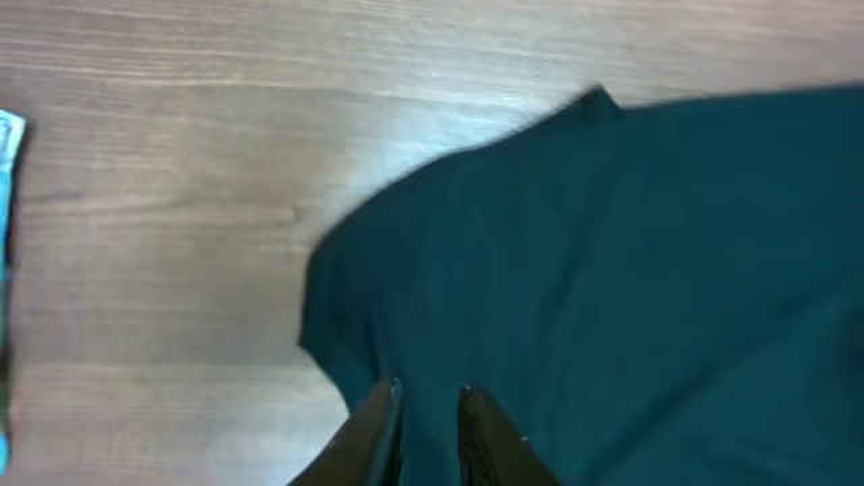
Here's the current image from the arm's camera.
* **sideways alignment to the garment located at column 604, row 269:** 143 millimetres to the right
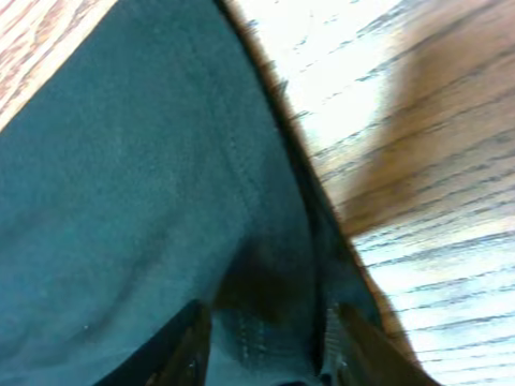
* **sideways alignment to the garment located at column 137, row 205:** 48 millimetres to the left
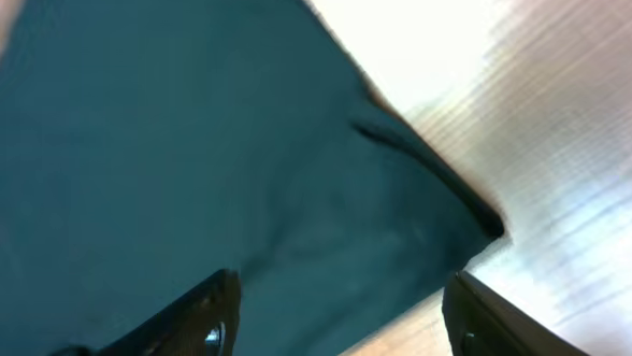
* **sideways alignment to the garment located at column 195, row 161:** 110 millimetres to the left
